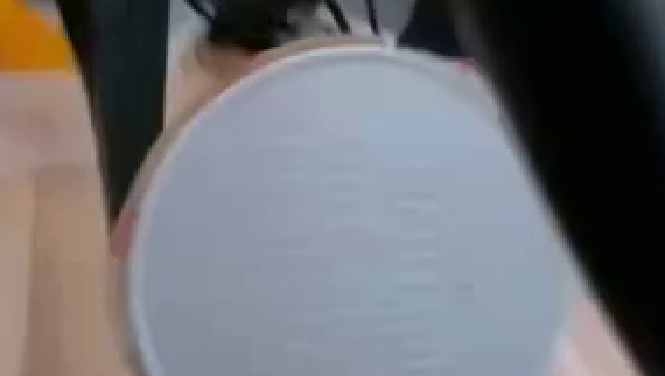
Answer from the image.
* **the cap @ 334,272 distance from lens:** 6.8 cm.
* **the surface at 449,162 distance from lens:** 7.0 cm.
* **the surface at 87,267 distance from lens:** 31.6 cm.
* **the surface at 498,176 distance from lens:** 7.1 cm.
